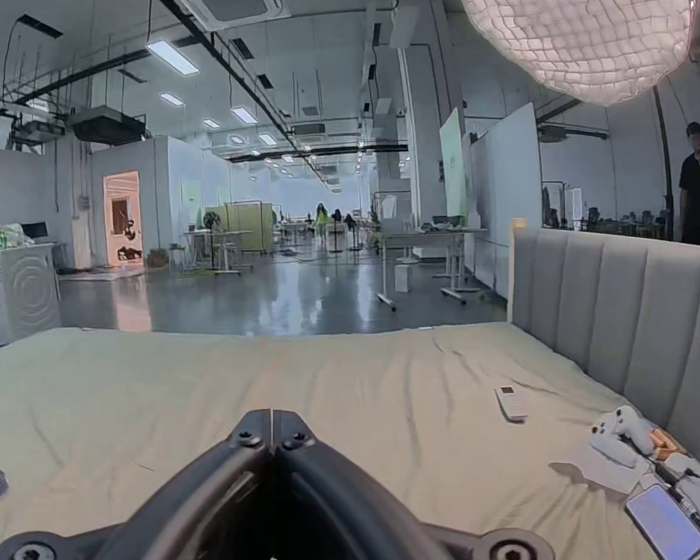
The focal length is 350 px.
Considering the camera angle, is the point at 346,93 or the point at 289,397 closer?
the point at 289,397

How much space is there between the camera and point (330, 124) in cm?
751.5

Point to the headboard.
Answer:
(678, 335)

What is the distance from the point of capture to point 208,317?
3292 mm

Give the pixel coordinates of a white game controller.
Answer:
(619,434)

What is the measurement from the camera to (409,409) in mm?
725

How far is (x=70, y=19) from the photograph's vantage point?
11.499 ft

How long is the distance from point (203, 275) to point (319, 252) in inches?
96.76

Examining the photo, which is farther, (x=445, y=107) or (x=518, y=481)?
(x=445, y=107)

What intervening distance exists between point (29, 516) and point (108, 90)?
27.009ft

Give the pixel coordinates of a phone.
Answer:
(666, 532)

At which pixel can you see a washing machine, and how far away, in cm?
(16,296), 180.6 cm

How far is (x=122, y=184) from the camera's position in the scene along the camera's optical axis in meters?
6.42

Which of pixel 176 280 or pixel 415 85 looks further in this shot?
pixel 415 85

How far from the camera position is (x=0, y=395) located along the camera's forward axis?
56.3cm

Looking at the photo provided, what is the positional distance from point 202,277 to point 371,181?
404.2 cm

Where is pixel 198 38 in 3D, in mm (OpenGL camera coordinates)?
(-1900, 3329, -3667)

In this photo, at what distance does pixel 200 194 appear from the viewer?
715.6cm

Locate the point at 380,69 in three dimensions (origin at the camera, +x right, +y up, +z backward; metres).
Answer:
(0.842, 4.420, -6.559)

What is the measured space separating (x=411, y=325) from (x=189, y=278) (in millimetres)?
4117

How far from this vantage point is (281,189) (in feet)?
24.20
